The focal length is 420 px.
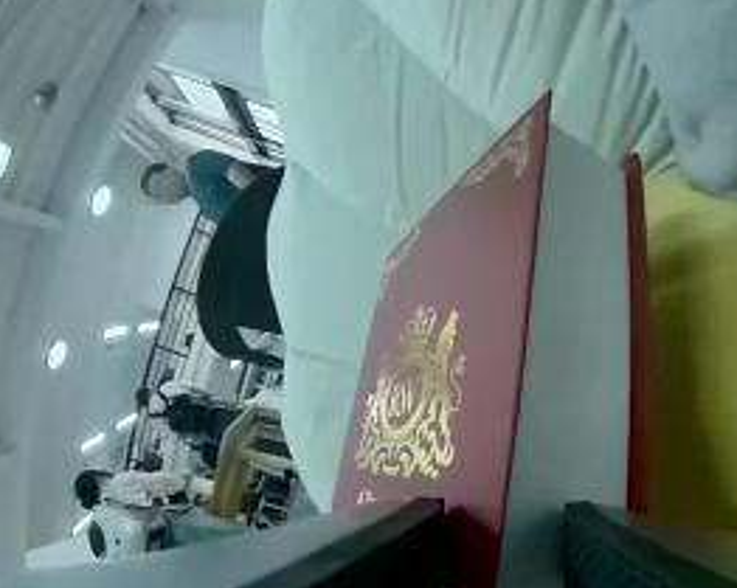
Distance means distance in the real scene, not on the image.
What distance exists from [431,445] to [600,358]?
0.180ft

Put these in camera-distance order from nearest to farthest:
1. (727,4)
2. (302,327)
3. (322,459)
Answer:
(727,4)
(322,459)
(302,327)

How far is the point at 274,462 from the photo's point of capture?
7.288 ft

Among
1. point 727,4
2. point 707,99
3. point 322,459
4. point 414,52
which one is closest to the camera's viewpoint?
point 727,4

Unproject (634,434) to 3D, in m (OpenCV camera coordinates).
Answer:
(0.071, 0.041, 0.098)

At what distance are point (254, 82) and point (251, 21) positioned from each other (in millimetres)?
1070

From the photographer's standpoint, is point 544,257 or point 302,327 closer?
point 544,257

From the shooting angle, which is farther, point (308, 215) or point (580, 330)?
point (308, 215)

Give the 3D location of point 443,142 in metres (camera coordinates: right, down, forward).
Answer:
(0.054, -0.119, 0.319)

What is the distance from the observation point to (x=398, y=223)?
1.347 ft

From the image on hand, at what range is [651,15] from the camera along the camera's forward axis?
124 mm

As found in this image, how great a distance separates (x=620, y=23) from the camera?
0.165 m

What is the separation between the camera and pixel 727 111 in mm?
109

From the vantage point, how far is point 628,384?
0.336 feet

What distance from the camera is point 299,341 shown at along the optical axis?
0.570 m

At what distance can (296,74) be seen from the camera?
399 mm

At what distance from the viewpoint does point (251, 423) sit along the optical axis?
2.562 m

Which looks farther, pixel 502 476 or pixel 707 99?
pixel 707 99

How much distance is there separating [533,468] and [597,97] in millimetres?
208

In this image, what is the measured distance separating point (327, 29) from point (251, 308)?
2.384ft

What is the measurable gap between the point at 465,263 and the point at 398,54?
24.3cm

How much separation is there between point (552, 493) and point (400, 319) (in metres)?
0.085

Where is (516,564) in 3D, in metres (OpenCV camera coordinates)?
(0.031, 0.064, 0.085)
